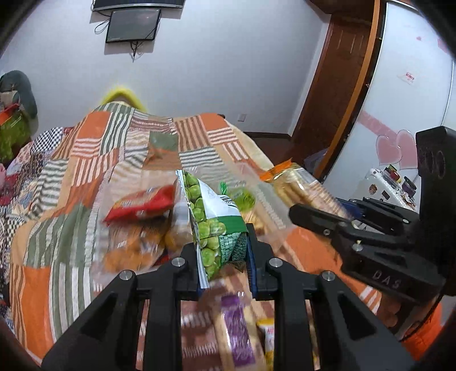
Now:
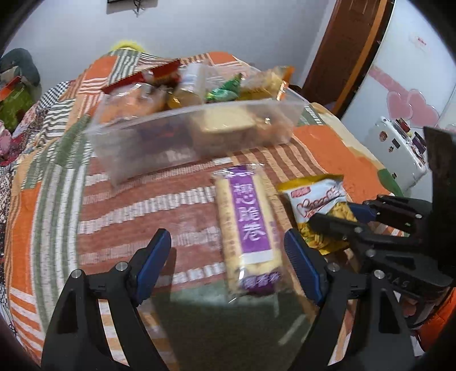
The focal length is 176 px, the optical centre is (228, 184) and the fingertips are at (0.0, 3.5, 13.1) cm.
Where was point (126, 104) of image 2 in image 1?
[128, 259]
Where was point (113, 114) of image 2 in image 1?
[116, 263]
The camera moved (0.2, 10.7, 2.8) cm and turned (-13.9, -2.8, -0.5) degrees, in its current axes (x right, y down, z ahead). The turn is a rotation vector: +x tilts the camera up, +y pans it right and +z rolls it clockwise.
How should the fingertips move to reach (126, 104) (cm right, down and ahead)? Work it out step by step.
In image 1: (128, 259)
Lens distortion: too large to triangulate
Depth by eye ~ 12.8 cm
Right of the camera ~ -9.2 cm
Down from the camera ~ -7.2 cm
Offset = (right, down, depth) - fingertips = (-9.2, -7.2, 12.8) - (0.0, 3.5, 13.1) = (-9.2, -10.7, -0.3) cm
Between the fingers? no
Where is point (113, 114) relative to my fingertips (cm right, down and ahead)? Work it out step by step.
In image 1: (116, 263)
Lens distortion: too large to triangulate
Depth by eye ~ 12.5 cm
Right of the camera ~ -10.5 cm
Down from the camera ~ -6.4 cm
Offset = (right, down, depth) - fingertips = (-10.5, -6.4, 12.5) - (0.0, 3.5, 13.1) = (-10.5, -9.9, -0.6) cm
Between the fingers? no
